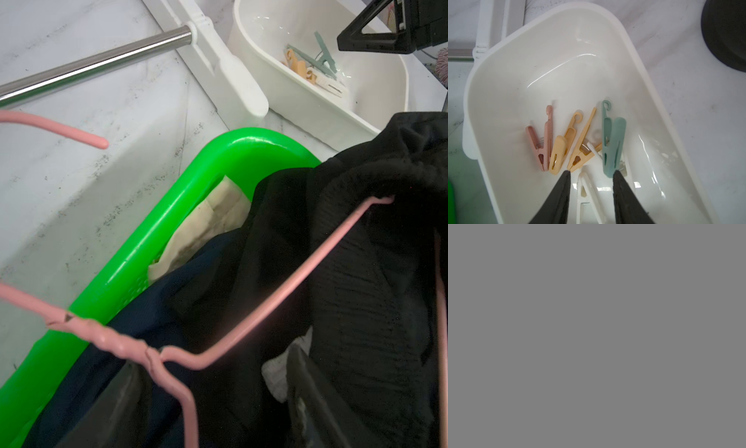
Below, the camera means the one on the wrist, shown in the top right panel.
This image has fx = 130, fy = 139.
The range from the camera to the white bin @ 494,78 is thirteen centimetres.
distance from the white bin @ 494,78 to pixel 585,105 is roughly ten centimetres
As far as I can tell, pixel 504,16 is fifteen centimetres from the camera.
